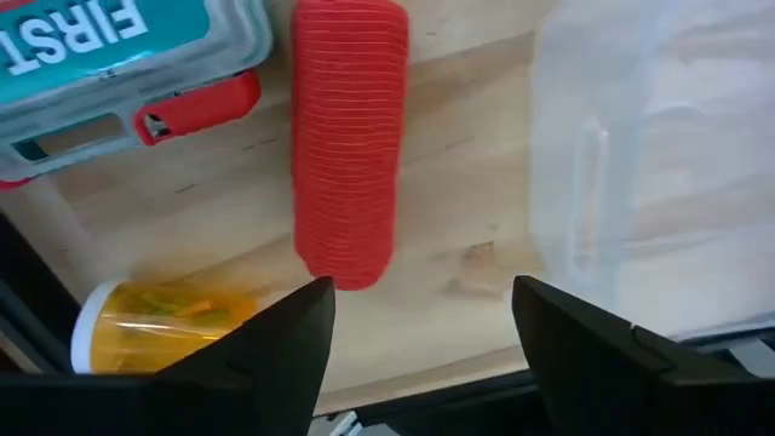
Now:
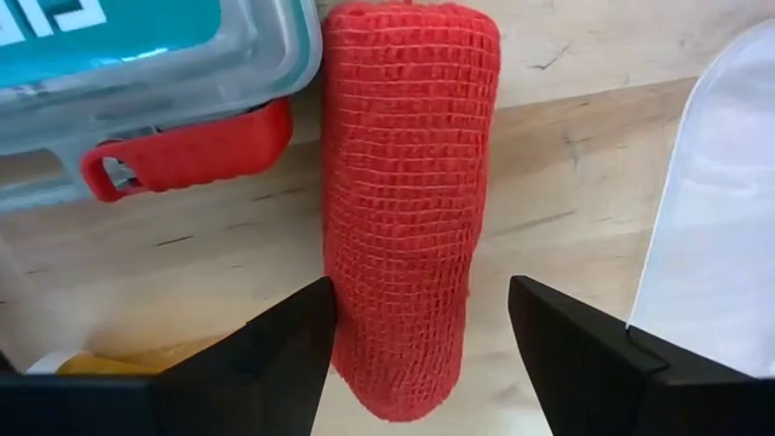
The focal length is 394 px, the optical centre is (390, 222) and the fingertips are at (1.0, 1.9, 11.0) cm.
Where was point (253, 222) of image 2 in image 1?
[244, 167]
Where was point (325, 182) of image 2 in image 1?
[293, 128]
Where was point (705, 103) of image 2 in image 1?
[544, 49]
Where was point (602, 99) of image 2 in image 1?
[478, 52]
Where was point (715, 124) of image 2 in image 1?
[552, 63]
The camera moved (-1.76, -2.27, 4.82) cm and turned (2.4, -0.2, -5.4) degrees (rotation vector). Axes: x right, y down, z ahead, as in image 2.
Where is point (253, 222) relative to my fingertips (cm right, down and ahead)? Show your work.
In image 1: (244, 167)
Lens distortion: small
With the camera's turn undone = (244, 167) rotated by (-2.4, 0.2, 5.4) degrees = (251, 170)
Disparity in y = 170 - 222 = -52 px
Pixels from centre = 170 - 222 = -52 px
Depth = (focal length × move down - pixels from centre × move ahead) / disparity = (394 × (-2.27) - (-52) × 4.82) / (-52) = (-894.38 - (-250.64)) / (-52) = -643.74 / (-52) = 12.4 cm
Right of the camera = (x - centre x) × depth / focal length = (253 - 390) × 12.4 / 394 = -4.3 cm
Down from the camera = (y - centre y) × depth / focal length = (222 - 222) × 12.4 / 394 = 0.0 cm
Offset = (right, down, depth) - fingertips = (-4.3, 0.0, 12.4) - (1.0, 1.9, 11.0) = (-5.3, -1.9, 1.4) cm
If I closed now, would that point be between the fingertips? no
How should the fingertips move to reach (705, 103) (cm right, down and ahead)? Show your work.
In image 1: (544, 49)
Lens distortion: small
With the camera's turn undone = (544, 49) rotated by (-2.4, 0.2, 5.4) degrees = (558, 83)
Disparity in x = 558 - 705 = -147 px
Pixels from centre = 558 - 390 = 168 px
Depth = (focal length × move right - pixels from centre × move ahead) / disparity = (394 × (-1.76) - 168 × 4.82) / (-147) = (-693.44 - 809.76) / (-147) = -1503.2 / (-147) = 10.2 cm
Right of the camera = (x - centre x) × depth / focal length = (705 - 390) × 10.2 / 394 = 8.2 cm
Down from the camera = (y - centre y) × depth / focal length = (103 - 222) × 10.2 / 394 = -3.1 cm
Offset = (right, down, depth) - fingertips = (8.2, -3.1, 10.2) - (1.0, 1.9, 11.0) = (7.2, -5.0, -0.8) cm
If I closed now, would that point be between the fingertips? no
